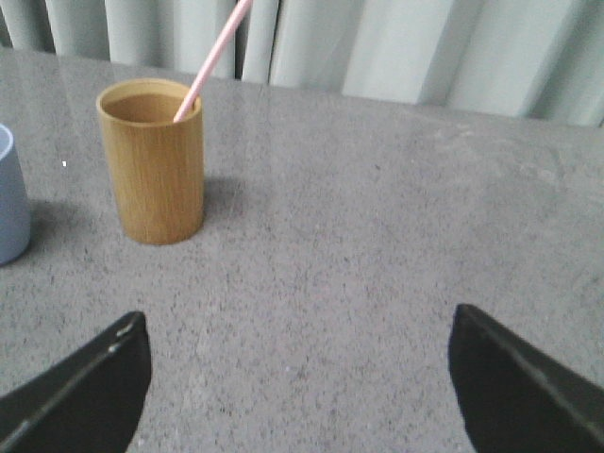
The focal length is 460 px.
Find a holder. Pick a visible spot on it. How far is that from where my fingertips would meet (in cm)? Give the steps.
Where the fingertips would meet: at (310, 343), depth ≈ 11.7 cm
Holder: at (153, 163), depth ≈ 37.4 cm
Forward = object depth − fingertip depth = 37.4 − 11.7 = 25.7 cm
Right of the fingertips ≈ -12.0 cm
Down from the fingertips ≈ -7.3 cm
Total distance = √(forward² + right² + down²) = √(25.7² + (-12.0)² + (-7.3)²) = 29.3 cm
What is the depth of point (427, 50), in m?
0.676
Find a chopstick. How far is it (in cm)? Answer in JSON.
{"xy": [214, 56], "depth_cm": 38.4}
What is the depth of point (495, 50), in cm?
70.2
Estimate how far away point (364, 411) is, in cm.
33.8
